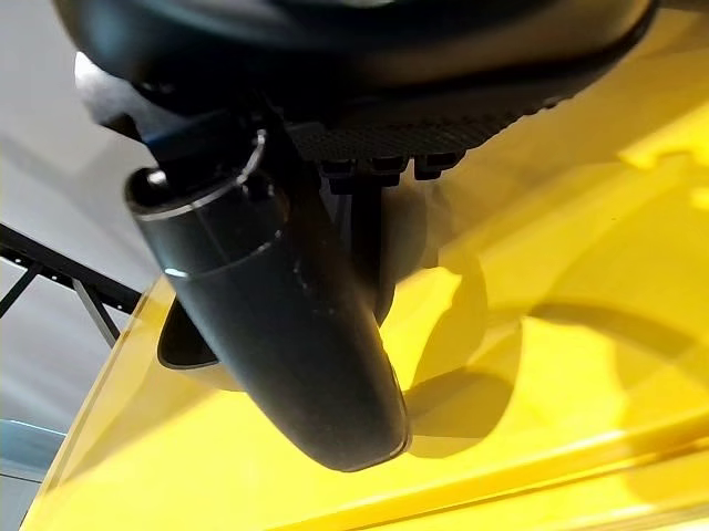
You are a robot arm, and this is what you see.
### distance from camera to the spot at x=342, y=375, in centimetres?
6.3

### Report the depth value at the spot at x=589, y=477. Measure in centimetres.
8.1

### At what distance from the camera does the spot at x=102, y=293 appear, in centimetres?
69.1

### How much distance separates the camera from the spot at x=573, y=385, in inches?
3.6

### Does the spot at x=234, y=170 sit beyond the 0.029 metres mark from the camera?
yes

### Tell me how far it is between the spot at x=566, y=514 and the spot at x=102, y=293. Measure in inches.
32.9

